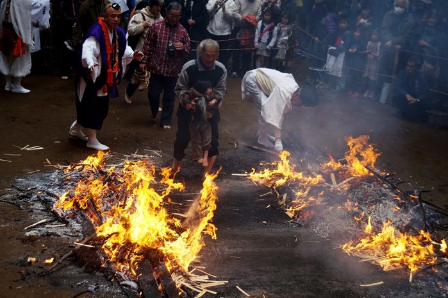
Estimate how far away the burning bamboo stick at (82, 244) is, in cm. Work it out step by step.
Edges: (73, 243), (94, 247)
Real span ≈ 21.3 cm
Span in pixels = √((94 - 73)² + (247 - 243)²) = 21 px
Focal length ≈ 430 px
Distance = focal length × real span / span in pixels = 430 × 21.3 / 21 = 436.1 cm
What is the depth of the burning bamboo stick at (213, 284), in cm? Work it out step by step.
Edges: (200, 286), (227, 281)
Real span ≈ 26.6 cm
Span in pixels = √((227 - 200)² + (286 - 281)²) = 27 px
Distance = focal length × real span / span in pixels = 430 × 26.6 / 27 = 423.6 cm
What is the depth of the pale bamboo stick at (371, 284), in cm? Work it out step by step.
Edges: (359, 286), (383, 282)
Real span ≈ 25.5 cm
Span in pixels = √((383 - 359)² + (286 - 282)²) = 24 px
Distance = focal length × real span / span in pixels = 430 × 25.5 / 24 = 456.9 cm
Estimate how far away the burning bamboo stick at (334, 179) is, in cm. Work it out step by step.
Edges: (331, 172), (335, 187)
Real span ≈ 23.2 cm
Span in pixels = √((335 - 331)² + (187 - 172)²) = 16 px
Distance = focal length × real span / span in pixels = 430 × 23.2 / 16 = 623.5 cm
